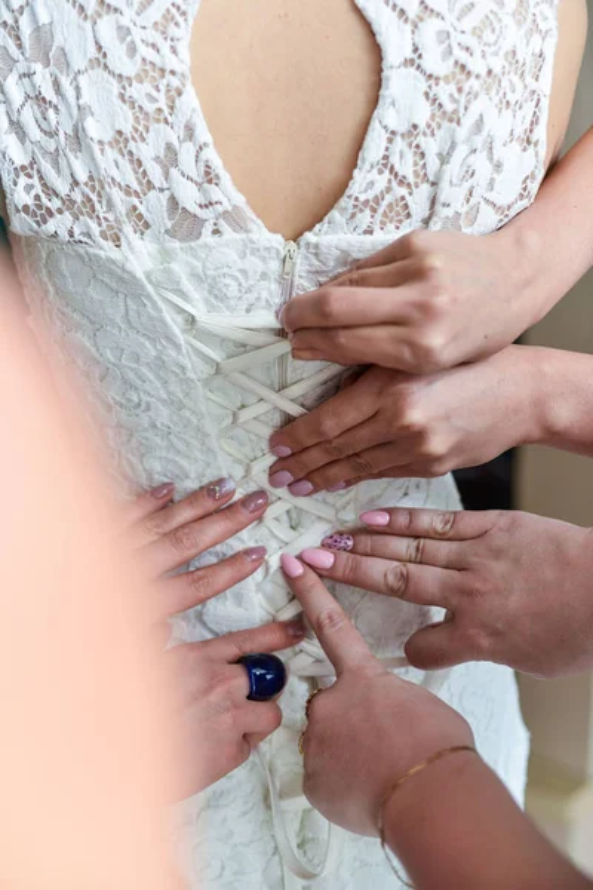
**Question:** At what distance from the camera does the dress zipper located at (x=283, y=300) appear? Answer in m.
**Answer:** 0.686 m.

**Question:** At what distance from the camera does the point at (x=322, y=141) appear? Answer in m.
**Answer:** 0.656 m.

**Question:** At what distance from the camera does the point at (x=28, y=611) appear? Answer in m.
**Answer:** 0.447 m.

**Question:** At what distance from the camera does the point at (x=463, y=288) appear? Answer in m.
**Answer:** 0.658 m.

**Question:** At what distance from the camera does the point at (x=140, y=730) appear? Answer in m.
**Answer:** 0.470 m.

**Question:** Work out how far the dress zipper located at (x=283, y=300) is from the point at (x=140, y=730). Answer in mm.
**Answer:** 286 mm.

